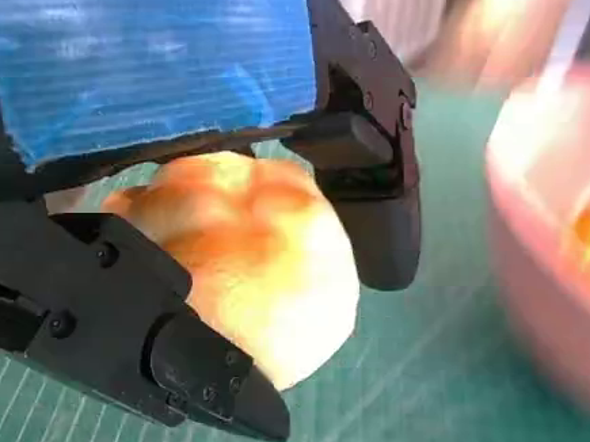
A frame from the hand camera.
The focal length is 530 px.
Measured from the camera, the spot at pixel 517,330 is 26 centimeters away.
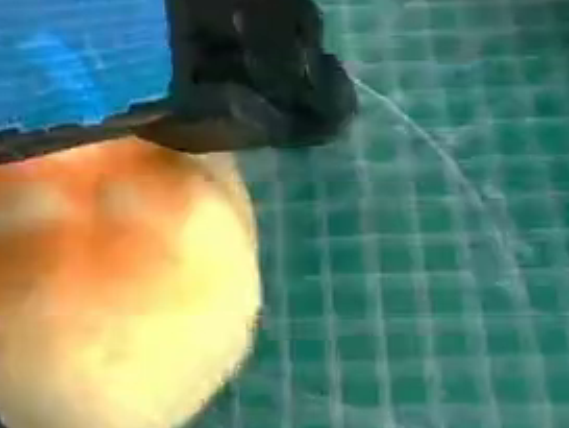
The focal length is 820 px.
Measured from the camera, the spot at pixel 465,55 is 21 centimeters away.
